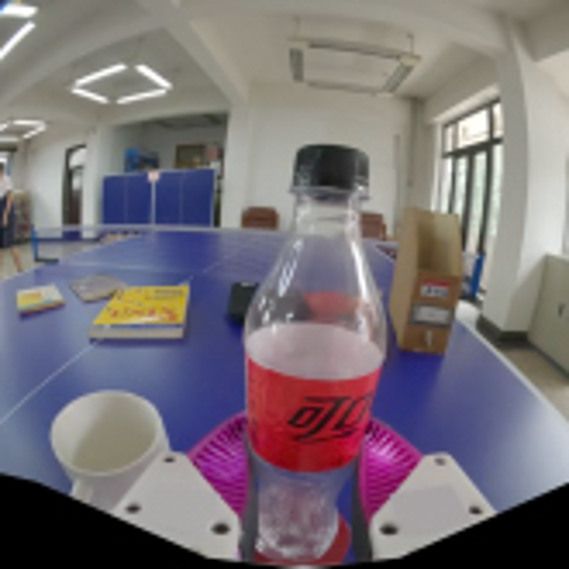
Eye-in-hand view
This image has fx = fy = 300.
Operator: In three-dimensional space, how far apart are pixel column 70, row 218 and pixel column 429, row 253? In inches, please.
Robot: Somewhere around 375.0in.
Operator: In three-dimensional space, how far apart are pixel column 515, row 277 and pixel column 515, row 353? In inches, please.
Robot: Somewhere around 27.7in.
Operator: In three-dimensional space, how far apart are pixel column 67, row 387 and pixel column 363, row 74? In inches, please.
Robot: Somewhere around 241.3in.
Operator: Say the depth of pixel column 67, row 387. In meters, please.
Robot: Looks like 0.301m.
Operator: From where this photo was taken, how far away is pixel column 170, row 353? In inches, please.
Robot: About 17.1in from the camera.
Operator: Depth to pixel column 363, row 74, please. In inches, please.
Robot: Estimated at 177.4in.
